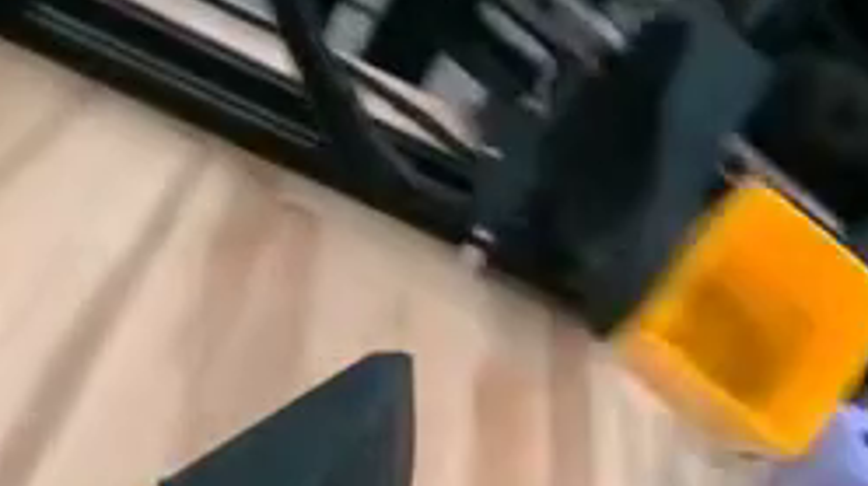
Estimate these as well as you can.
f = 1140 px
| estimated depth of the yellow block at (x=761, y=323) (inches) | 7 |
